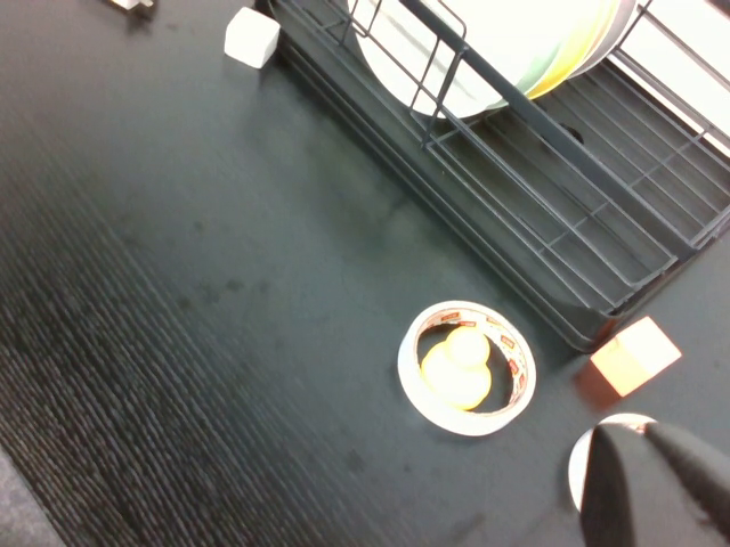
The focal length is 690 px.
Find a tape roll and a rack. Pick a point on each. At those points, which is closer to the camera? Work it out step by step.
Tape roll: pixel (472, 424), depth ≈ 43.9 cm
Rack: pixel (582, 188), depth ≈ 60.4 cm
Comparison: 43.9 < 60.4
Closer to the camera: tape roll
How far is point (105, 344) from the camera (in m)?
0.43
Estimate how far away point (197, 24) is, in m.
0.59
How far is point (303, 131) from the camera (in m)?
0.57
